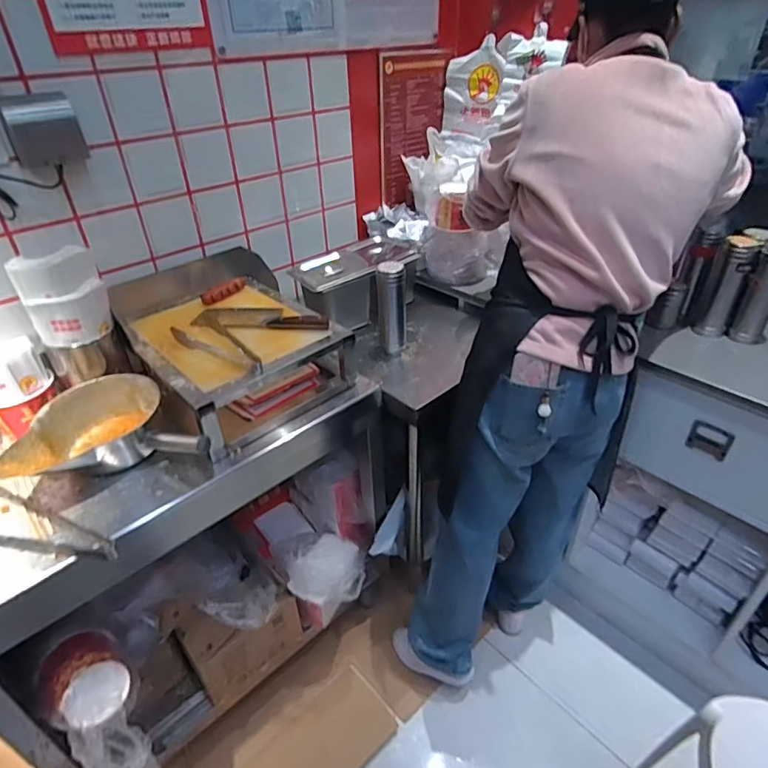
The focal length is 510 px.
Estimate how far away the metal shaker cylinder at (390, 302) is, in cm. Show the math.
Opposite edges: (390, 260), (390, 355)
Actual size ~ 21.4 cm
Size in the image = 355 - 260 = 95 px
Distance from the camera = focal length * actual size / size in the image = 510 * 21.4 / 95 = 114.9 cm
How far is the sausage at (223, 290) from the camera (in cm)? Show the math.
Opposite edges: (201, 300), (246, 282)
Actual size ~ 11.1 cm
Size in the image = sqrt((246 - 201)**2 + (300 - 282)**2) = 48 px
Distance from the camera = focal length * actual size / size in the image = 510 * 11.1 / 48 = 117.9 cm
